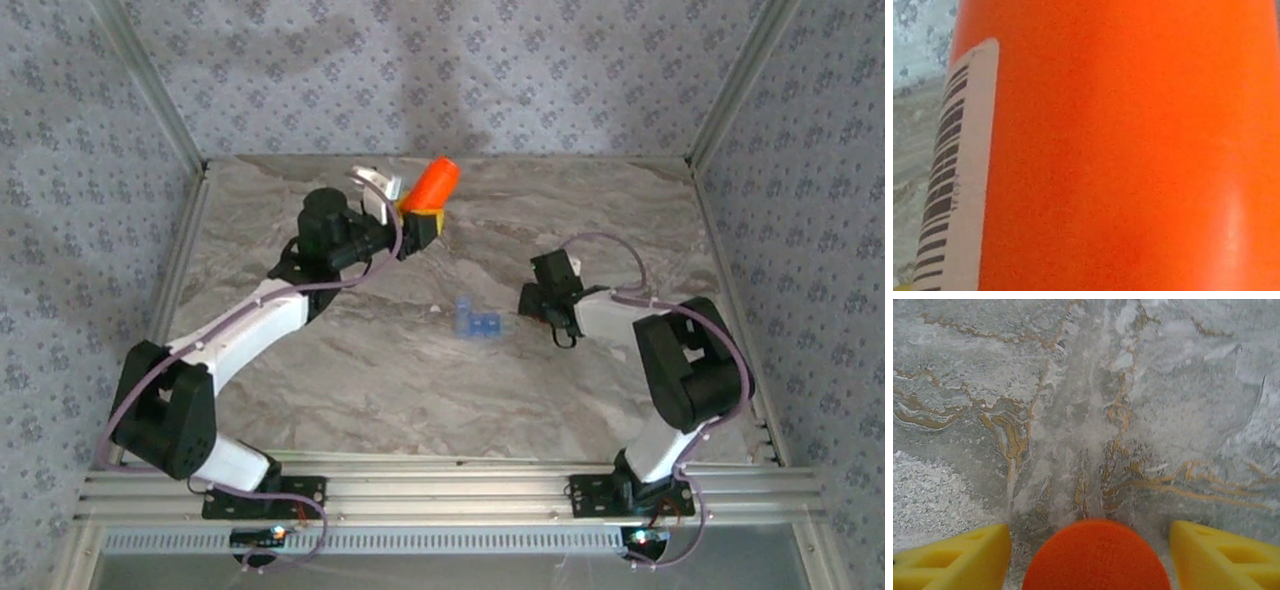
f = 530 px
1. i need the depth for the white barcode label at 945,231
I need it in mm. A rough figure will do.
61
2. the depth at point 1221,69 (mm)? A rough figure will do.
63
3. Estimate how far from the lens point 1229,145 is. I need it in mm. A rough figure will do.
60
